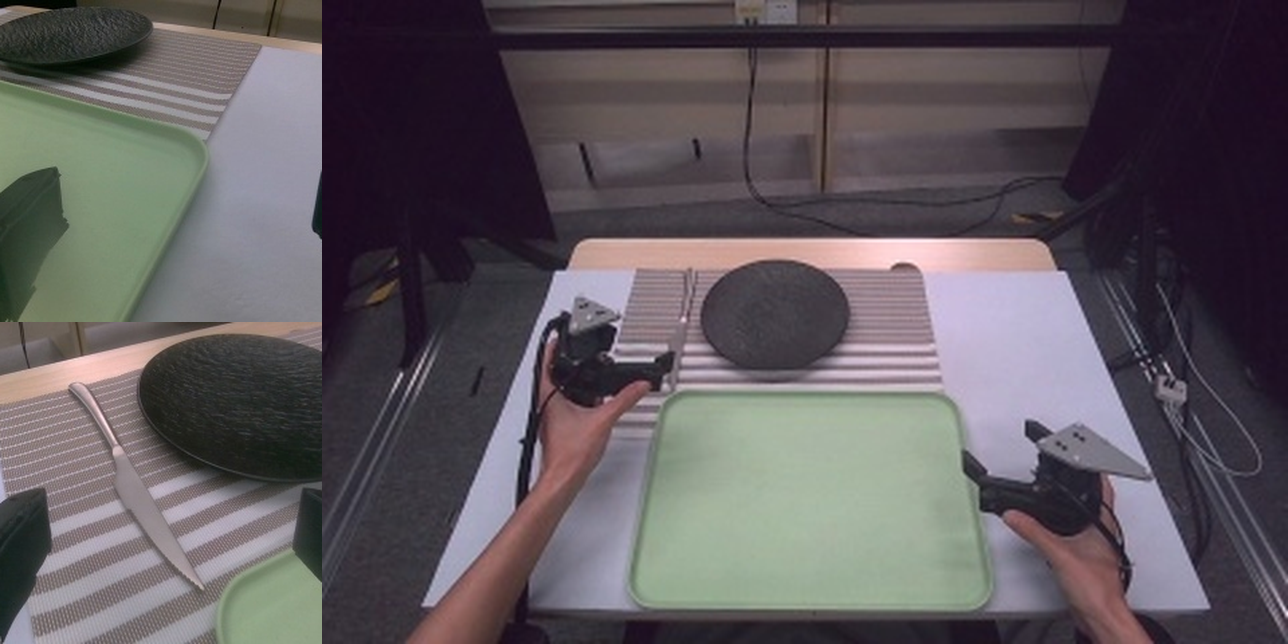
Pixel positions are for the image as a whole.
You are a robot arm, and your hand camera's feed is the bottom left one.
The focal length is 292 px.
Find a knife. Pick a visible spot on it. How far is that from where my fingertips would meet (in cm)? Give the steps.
Where the fingertips would meet: at (168, 502), depth ~ 11.4 cm
Knife: at (134, 483), depth ~ 21.7 cm
Ahead = object depth - fingertip depth = 21.7 - 11.4 = 10.3 cm
Right of the fingertips ~ -1.6 cm
Down from the fingertips ~ -0.7 cm
Total distance = sqrt(ahead**2 + right**2 + down**2) = sqrt(10.3**2 + (-1.6)**2 + (-0.7)**2) = 10.4 cm
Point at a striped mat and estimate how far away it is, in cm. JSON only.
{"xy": [60, 456], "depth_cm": 23.6}
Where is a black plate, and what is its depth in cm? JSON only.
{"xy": [262, 403], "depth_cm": 26.3}
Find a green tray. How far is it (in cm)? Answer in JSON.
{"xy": [294, 609], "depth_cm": 16.1}
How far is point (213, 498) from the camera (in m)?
0.210
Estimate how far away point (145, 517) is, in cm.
19.8
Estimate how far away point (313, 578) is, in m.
0.171
